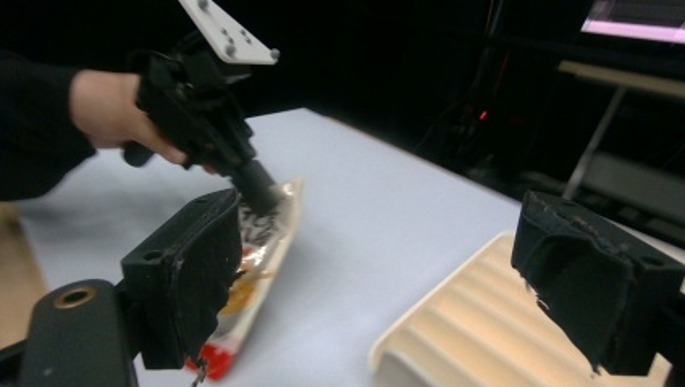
Say the depth of the spot at pixel <359, 139>. [centimeters] Use a full sentence. -> The spot at pixel <359, 139> has a depth from the camera of 65.1 centimeters.
What's the distance to the spot at pixel <226, 113> from the camera position in centimeters? Use a full sentence. -> From the lens, the spot at pixel <226, 113> is about 29.3 centimeters away.
Say which is more distant from the camera: the spot at pixel <419, 286> or the spot at pixel <322, 226>. Use a full sentence. -> In terms of distance to the camera, between the spot at pixel <419, 286> and the spot at pixel <322, 226> the larger belongs to the spot at pixel <322, 226>.
Which of the spot at pixel <341, 52> and the spot at pixel <346, 342> is at the greater distance from the camera? Use a full sentence. -> Of the spot at pixel <341, 52> and the spot at pixel <346, 342>, the one farther from the camera is the spot at pixel <341, 52>.
distance from camera to the spot at pixel <398, 212> in centimeters? Use a full sentence. -> In this image, the depth of the spot at pixel <398, 212> is roughly 44.8 centimeters.
